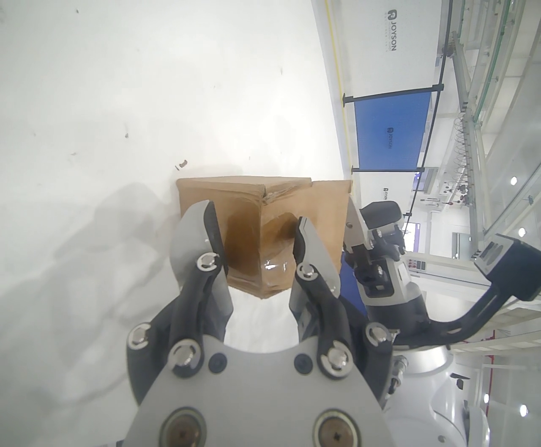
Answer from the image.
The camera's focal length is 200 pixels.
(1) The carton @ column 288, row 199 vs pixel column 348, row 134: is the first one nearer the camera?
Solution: yes
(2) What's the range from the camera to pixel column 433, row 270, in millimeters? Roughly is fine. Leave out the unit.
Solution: 4837
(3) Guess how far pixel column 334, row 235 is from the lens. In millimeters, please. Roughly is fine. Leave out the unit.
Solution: 164
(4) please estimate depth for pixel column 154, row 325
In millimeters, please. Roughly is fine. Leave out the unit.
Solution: 72
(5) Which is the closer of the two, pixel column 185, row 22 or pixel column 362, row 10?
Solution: pixel column 185, row 22
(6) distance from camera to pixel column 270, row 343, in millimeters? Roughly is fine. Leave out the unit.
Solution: 342
